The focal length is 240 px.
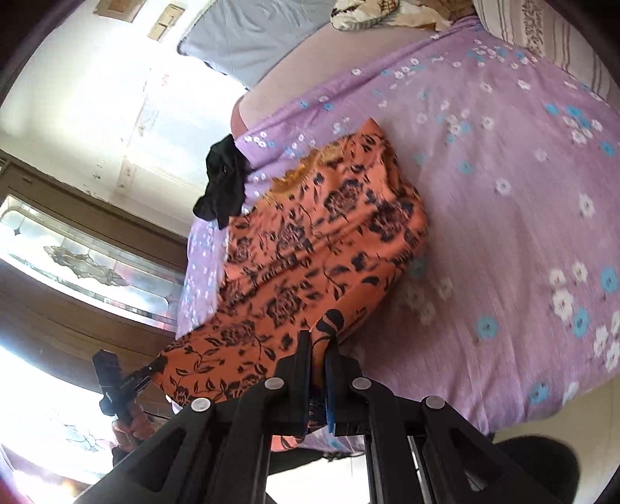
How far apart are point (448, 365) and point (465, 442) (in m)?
0.168

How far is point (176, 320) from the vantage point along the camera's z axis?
3.657 ft

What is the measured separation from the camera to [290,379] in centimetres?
8.2

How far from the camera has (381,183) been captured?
293 mm

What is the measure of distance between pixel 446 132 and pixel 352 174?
0.166m

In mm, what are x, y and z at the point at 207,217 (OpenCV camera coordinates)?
(-369, -186, 751)

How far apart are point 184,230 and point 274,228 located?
44.68 inches

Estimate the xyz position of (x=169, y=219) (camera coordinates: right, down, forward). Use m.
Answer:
(-0.897, -0.326, 1.262)

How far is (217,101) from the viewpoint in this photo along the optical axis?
72.6cm

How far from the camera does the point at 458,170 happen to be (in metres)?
0.241

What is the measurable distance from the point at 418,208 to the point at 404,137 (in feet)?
0.533

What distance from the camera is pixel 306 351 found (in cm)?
9.8

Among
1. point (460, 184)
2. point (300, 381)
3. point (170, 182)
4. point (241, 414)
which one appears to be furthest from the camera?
point (170, 182)

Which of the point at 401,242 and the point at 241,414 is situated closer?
the point at 241,414

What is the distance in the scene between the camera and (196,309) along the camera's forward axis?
0.679 meters

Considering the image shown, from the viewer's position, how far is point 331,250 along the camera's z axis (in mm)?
337

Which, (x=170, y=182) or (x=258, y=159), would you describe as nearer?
(x=258, y=159)

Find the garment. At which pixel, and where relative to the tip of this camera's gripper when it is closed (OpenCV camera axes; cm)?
(310,249), offset (-0.7, -7.1, 23.8)

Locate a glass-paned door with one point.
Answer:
(77, 263)
